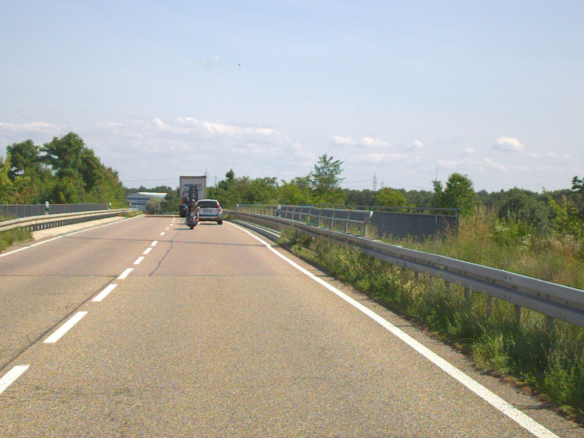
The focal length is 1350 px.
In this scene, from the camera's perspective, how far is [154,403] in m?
10.3

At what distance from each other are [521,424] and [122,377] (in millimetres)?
3888

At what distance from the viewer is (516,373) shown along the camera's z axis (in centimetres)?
1148

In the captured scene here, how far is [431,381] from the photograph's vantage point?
1149cm

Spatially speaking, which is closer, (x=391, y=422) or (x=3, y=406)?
(x=391, y=422)

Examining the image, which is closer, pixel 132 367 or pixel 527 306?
pixel 132 367

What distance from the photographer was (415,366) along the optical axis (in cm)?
1253

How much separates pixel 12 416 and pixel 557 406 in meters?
3.96

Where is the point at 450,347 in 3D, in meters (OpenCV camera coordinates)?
(1.64, 1.32, 14.03)

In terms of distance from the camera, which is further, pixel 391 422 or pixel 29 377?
pixel 29 377

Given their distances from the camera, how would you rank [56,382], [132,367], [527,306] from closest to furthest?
1. [56,382]
2. [132,367]
3. [527,306]

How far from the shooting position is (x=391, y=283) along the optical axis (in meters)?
20.3

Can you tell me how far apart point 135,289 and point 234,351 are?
31.8 feet

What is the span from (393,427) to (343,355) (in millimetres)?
4245

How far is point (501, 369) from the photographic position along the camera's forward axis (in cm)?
1182

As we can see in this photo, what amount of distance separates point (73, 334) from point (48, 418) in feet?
19.6

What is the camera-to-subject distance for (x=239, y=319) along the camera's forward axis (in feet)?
57.2

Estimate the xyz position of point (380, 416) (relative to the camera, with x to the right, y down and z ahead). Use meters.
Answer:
(0.63, 1.41, 9.70)

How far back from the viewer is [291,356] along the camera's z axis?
13335 mm

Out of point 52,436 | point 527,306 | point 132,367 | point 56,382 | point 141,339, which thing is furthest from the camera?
point 141,339

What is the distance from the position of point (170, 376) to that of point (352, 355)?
92.5 inches

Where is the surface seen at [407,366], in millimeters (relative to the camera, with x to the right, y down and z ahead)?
(1066, 1357, 12544)

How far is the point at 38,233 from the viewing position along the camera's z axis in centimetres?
4618
